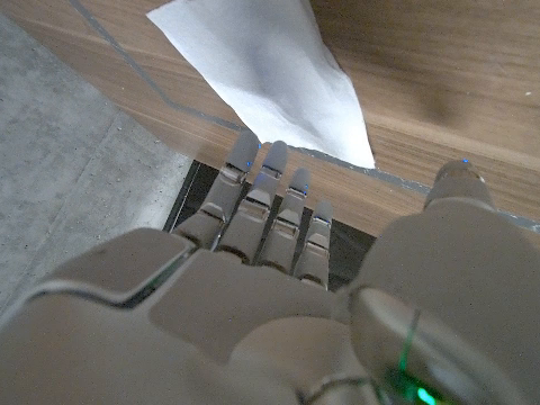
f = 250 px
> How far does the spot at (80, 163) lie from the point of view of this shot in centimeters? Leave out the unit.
50.4
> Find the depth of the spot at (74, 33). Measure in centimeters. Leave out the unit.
30.8
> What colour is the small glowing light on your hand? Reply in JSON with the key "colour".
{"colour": "green"}
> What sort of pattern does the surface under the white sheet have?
It has a brown wood-grain pattern.
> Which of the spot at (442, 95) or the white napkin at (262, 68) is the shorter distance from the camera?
spot at (442, 95)
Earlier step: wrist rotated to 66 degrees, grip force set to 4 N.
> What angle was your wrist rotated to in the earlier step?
66 degrees
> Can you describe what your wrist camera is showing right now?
My grey robotic hand is reaching towards a thin white sheet, like a napkin, on a wood-grain surface, with a grey floor off to the left.
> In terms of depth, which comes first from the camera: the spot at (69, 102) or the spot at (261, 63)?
spot at (261, 63)
